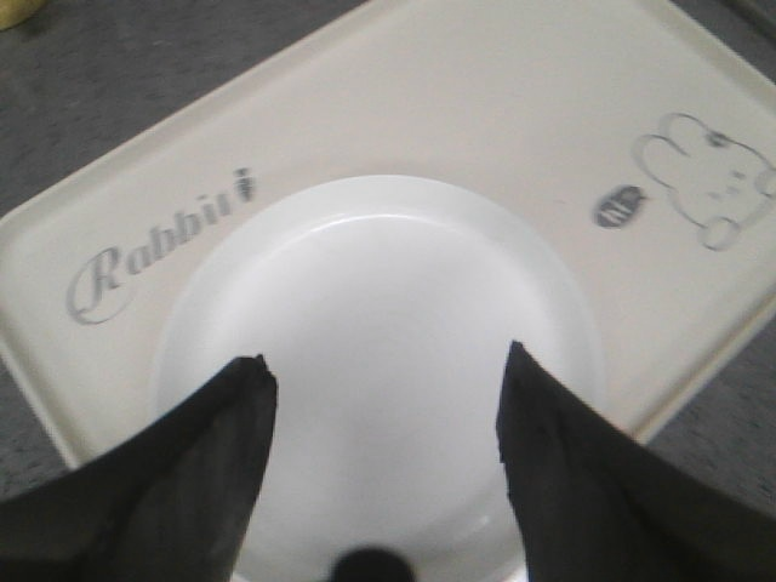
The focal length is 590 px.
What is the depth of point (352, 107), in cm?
32.3
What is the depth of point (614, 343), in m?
0.28
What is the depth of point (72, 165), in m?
0.30
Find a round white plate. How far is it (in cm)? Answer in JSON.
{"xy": [383, 291], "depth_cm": 27.7}
